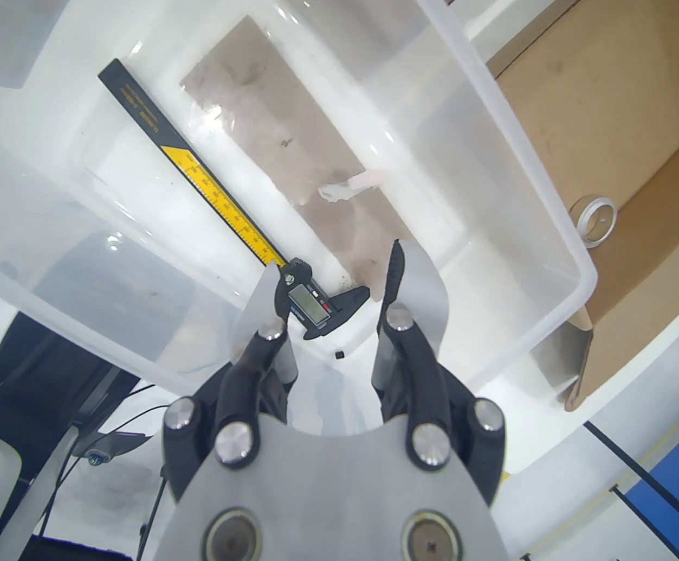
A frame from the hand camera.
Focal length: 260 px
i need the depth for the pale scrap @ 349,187 19.2cm.
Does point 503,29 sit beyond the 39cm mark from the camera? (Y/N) N.
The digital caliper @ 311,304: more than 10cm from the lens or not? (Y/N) Y.
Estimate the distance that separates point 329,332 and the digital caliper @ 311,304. 3.6cm.
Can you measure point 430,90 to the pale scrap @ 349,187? 8.7cm.
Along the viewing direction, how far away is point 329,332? 23.1cm.
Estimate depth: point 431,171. 19.7cm.
